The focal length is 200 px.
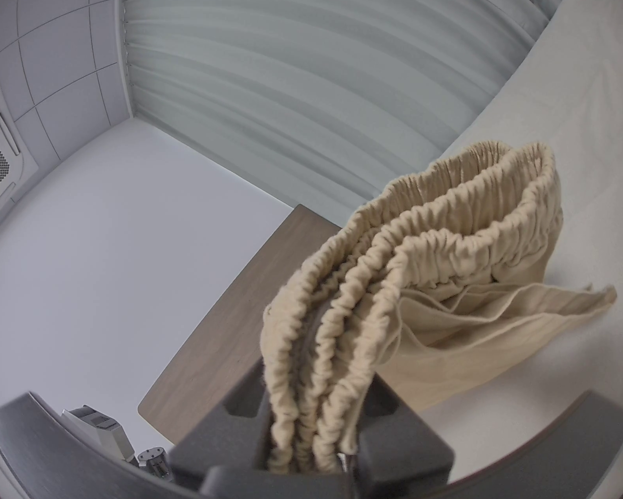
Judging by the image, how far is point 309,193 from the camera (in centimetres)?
124.9

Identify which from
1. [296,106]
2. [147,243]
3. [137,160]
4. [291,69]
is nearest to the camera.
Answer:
[291,69]

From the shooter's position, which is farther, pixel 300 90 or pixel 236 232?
pixel 236 232

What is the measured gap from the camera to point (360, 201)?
1137mm

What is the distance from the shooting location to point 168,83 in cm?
100.5

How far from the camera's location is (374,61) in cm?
58.6

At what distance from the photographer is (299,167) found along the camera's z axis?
1.15 metres

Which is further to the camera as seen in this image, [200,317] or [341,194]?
[341,194]

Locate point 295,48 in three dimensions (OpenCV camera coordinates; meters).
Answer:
(-0.071, -0.880, 0.652)

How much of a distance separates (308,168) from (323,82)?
1.587ft

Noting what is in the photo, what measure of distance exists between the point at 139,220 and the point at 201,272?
1.930 ft

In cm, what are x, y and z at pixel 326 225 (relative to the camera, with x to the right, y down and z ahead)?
(9.7, -15.7, 135.1)

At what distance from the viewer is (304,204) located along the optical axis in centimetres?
131.4

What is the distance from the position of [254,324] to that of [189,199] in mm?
932

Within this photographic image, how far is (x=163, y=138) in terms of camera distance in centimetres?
140.2

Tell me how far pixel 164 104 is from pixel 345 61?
4.894 feet

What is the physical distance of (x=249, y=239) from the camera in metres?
1.23

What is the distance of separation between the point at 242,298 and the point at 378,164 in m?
0.97

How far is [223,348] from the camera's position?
86.4 centimetres

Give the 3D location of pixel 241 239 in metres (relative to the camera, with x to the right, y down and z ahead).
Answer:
(-0.428, -0.055, 1.208)

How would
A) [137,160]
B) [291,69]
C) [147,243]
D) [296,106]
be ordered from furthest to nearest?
[137,160]
[147,243]
[296,106]
[291,69]

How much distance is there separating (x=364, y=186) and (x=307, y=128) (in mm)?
439

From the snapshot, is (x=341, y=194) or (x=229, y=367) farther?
(x=341, y=194)
